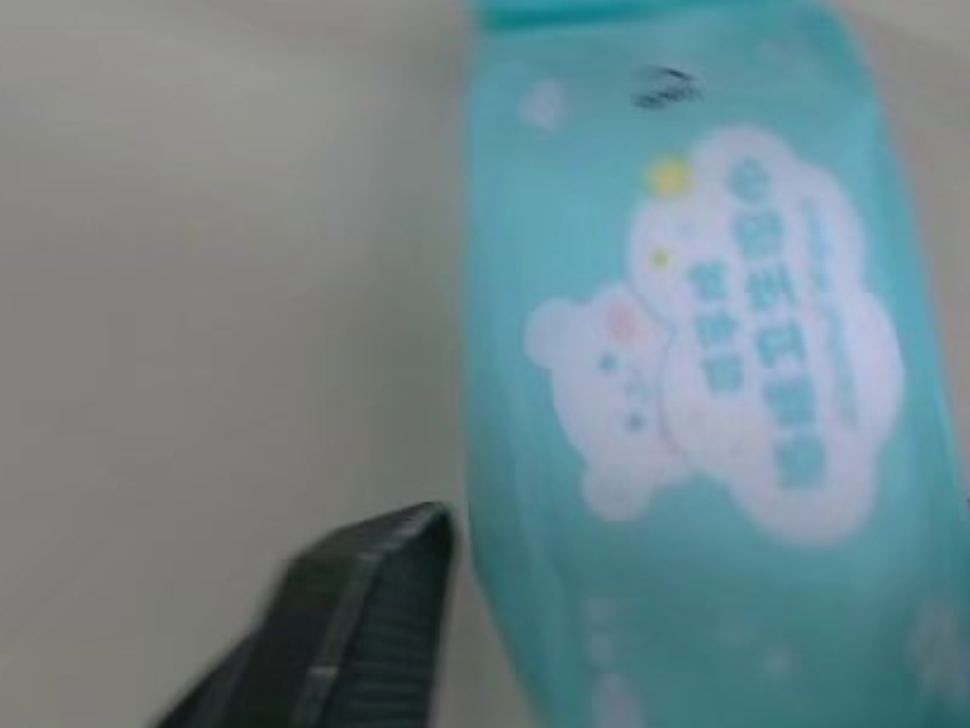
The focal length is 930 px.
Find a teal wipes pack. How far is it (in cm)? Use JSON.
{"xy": [735, 629], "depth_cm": 8.1}
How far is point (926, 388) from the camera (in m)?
0.086
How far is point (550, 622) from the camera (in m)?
0.085
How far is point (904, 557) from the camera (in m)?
0.082
